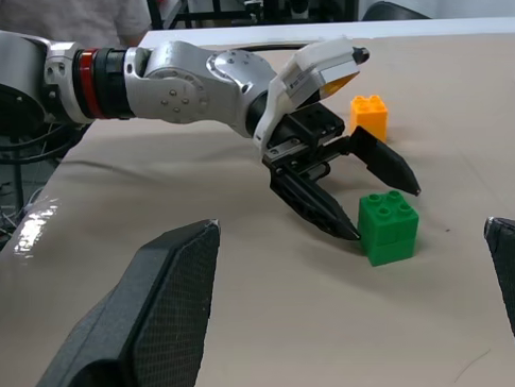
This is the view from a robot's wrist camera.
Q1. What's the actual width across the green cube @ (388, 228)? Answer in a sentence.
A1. Edge to edge, the green cube @ (388, 228) spans 1.6 in.

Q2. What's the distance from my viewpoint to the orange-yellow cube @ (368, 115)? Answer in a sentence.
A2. The z-distance from the camera to the orange-yellow cube @ (368, 115) is 15.6 in.

